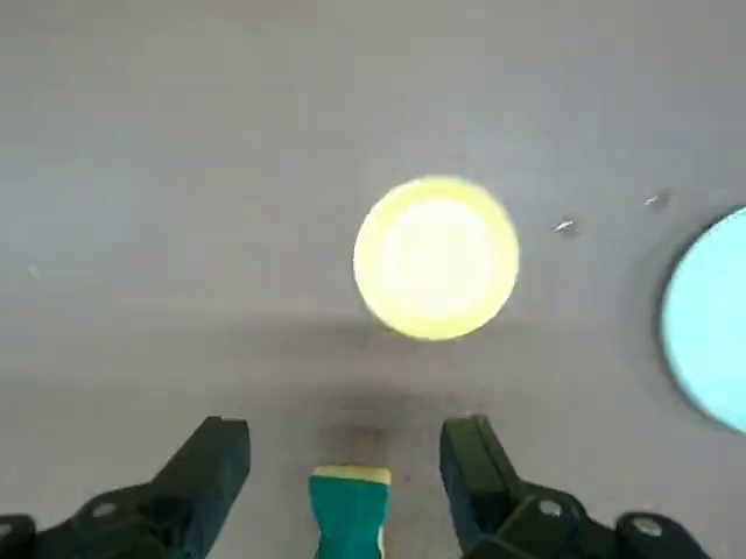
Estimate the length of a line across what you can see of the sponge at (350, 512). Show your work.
Real span ≈ 6.0 cm
Opposite edges: (314, 512), (387, 512)
Span in pixels = 387 - 314 = 73 px
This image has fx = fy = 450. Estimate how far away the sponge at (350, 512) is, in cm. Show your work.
Distance = focal length × real span / span in pixels = 450 × 6.0 / 73 = 37.0 cm
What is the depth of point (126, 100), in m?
0.401
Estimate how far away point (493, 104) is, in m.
0.363
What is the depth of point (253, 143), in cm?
39.0
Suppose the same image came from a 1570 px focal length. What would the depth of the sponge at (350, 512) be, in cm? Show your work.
Distance = focal length × real span / span in pixels = 1570 × 6.0 / 73 = 129.0 cm
